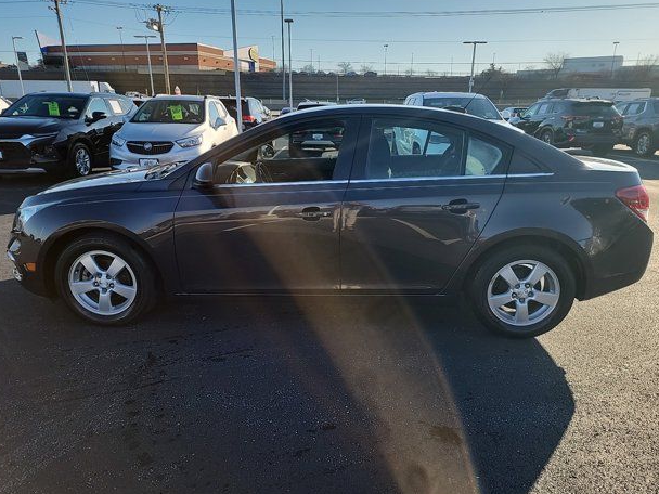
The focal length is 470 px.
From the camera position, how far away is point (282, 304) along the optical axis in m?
4.06

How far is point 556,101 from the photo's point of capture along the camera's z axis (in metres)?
14.9

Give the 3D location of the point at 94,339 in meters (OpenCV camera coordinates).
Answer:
(-1.73, 0.68, 3.46)

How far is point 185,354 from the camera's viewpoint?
3269mm

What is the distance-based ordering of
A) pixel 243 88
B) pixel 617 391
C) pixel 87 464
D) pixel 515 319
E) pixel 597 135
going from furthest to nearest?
pixel 243 88
pixel 597 135
pixel 515 319
pixel 617 391
pixel 87 464

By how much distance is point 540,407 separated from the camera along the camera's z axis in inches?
107

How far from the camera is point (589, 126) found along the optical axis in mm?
13965

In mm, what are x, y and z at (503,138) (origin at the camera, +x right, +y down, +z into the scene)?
(1249, -782, 3336)

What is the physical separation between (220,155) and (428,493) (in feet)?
8.23

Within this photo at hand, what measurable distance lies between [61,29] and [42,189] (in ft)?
116

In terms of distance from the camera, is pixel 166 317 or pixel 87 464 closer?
pixel 87 464

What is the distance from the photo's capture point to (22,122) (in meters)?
9.16

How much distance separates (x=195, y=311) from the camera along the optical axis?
12.9 feet

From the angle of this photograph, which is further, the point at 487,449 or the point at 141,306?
the point at 141,306

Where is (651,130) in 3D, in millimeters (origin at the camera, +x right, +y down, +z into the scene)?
(9953, -3596, 14304)

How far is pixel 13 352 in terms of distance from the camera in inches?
129

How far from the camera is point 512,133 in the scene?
335 cm

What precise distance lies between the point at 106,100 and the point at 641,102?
1591 cm

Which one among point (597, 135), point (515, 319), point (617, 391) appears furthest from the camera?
point (597, 135)

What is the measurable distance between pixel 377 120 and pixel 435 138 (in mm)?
451

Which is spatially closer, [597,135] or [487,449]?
[487,449]

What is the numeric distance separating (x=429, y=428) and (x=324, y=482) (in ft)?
2.25

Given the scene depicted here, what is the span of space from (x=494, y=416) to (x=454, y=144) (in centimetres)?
187
